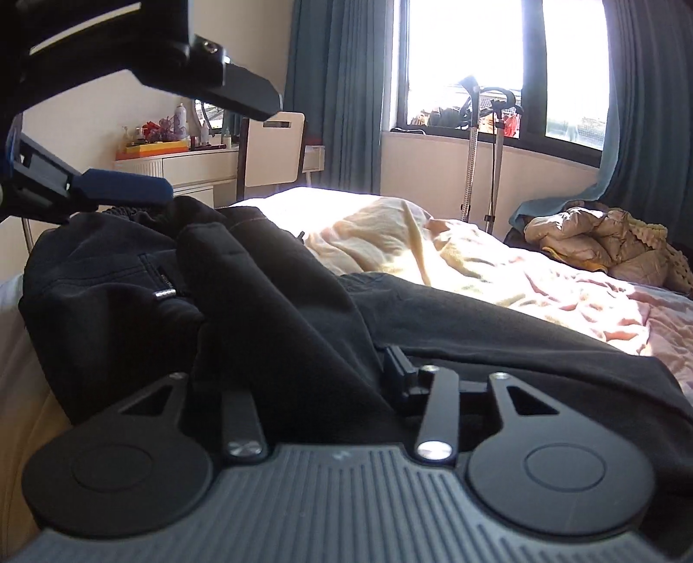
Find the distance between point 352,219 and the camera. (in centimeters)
About 51.7cm
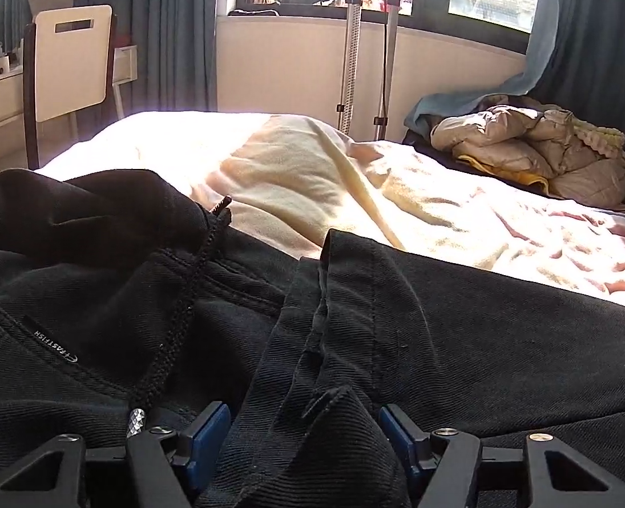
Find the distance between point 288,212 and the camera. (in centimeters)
About 37.7cm
